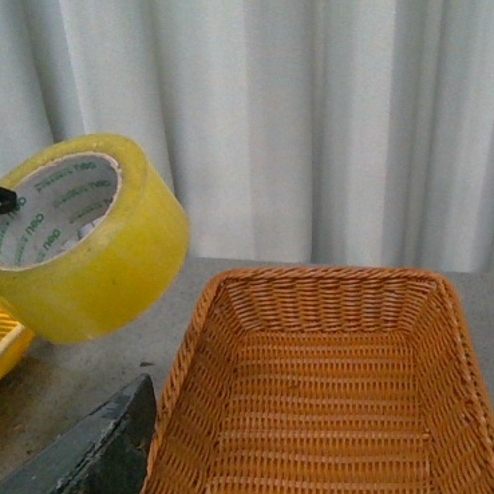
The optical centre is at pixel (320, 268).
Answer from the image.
Could you estimate how far the tape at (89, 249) is from the gripper's fingertips in each direction? Please give signed x, y, z in inches, where the axes are x right, y down, z forward.
Answer:
(-4.5, -1.2, 5.6)
